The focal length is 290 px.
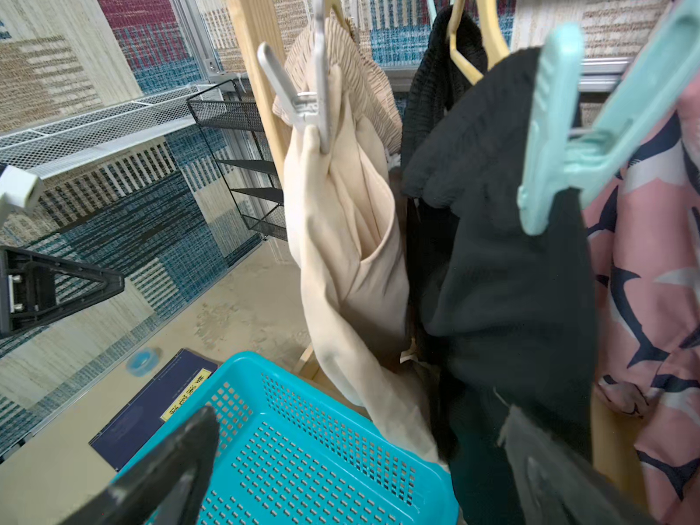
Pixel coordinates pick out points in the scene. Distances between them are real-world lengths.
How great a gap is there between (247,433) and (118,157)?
0.564 meters

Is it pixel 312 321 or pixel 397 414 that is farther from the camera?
pixel 397 414

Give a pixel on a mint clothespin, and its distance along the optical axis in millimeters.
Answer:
(549, 136), 72 millimeters

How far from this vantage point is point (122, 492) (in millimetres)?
65

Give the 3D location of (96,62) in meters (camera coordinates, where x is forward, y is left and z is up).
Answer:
(0.556, 0.461, 0.340)

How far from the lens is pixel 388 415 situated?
200mm

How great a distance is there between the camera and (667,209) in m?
0.260

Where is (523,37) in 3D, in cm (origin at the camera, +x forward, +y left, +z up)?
(37.2, -22.7, 27.3)

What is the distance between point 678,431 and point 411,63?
543 mm

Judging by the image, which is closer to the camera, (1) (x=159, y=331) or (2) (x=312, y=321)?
(2) (x=312, y=321)

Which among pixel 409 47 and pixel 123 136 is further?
pixel 123 136

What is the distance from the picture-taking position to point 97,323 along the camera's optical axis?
2.159ft

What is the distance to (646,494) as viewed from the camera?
0.298 m

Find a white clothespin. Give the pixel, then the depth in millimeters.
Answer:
(306, 106), 160 millimeters

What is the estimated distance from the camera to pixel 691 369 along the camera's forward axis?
260 mm

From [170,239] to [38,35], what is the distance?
1.262 feet

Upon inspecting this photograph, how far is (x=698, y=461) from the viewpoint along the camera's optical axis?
0.898ft

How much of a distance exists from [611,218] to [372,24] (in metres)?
0.429

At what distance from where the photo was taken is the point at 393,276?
0.203m
